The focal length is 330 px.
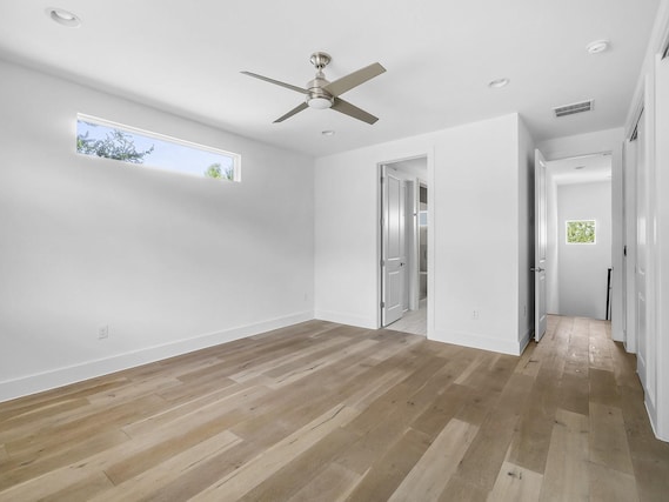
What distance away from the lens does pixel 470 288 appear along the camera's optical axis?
3995 millimetres

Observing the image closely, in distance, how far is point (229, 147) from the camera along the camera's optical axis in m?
4.31

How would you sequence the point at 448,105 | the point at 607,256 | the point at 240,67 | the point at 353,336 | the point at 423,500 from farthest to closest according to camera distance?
the point at 607,256 > the point at 353,336 > the point at 448,105 > the point at 240,67 > the point at 423,500

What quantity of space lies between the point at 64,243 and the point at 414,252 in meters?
5.17

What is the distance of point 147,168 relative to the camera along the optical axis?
3.47m

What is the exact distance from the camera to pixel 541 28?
2227 millimetres

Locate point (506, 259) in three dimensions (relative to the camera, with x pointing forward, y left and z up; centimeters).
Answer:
(375, -195, -9)

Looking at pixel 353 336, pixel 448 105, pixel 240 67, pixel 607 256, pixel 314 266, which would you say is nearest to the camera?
pixel 240 67

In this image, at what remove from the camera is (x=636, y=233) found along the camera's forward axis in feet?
11.0

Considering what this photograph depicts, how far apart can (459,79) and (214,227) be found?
3.12 meters

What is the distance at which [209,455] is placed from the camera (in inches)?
76.5

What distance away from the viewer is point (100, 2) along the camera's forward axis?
200 centimetres

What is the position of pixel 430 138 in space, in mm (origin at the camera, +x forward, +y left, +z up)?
(4302, -1259, 1477)

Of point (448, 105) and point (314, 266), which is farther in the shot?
point (314, 266)

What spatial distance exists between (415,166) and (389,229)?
5.41ft

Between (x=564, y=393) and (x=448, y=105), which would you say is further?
(x=448, y=105)

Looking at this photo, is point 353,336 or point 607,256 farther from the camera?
point 607,256

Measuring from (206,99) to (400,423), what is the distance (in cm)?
342

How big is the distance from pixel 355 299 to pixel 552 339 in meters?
2.66

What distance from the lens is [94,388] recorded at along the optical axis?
2859 millimetres

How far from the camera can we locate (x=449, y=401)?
8.56ft

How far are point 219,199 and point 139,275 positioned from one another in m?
1.31

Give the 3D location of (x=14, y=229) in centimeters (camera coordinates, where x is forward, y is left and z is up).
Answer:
(267, 263, 17)
